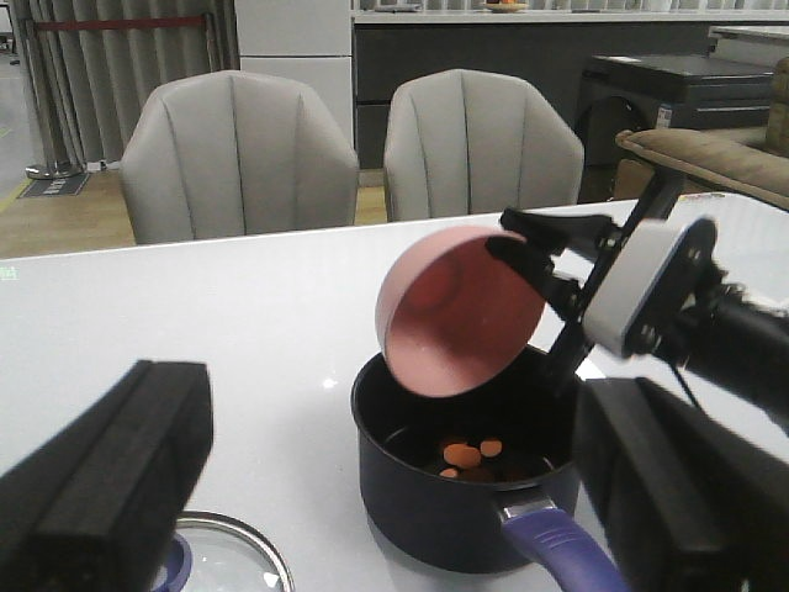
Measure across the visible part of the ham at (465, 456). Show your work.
True size ≈ 2.9 cm
Edge pixels: (444, 456), (481, 456)
Size in pixels = 481 − 444 = 37 px
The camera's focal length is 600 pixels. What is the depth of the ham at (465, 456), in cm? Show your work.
Depth = focal length × true size / size in pixels = 600 × 2.9 / 37 = 47.0 cm
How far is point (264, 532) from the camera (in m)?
0.426
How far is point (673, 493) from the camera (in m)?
0.080
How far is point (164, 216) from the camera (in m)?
1.238
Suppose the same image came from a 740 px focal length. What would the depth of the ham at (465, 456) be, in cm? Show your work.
Depth = focal length × true size / size in pixels = 740 × 2.9 / 37 = 58.0 cm
